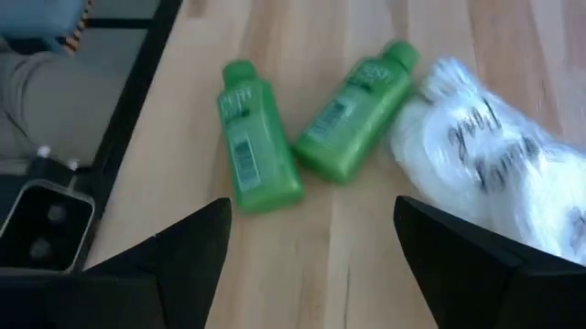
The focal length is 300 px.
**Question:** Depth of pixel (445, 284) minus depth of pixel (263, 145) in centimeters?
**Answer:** -8.3 cm

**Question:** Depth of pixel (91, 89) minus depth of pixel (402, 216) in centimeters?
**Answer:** 12.2 cm

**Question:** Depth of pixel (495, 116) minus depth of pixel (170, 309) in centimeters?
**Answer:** 9.0 cm

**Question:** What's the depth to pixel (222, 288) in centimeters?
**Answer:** 15.9 cm

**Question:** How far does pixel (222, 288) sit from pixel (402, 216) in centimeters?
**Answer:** 10.7 cm

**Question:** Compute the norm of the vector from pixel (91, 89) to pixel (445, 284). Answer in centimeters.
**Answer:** 25.7 cm

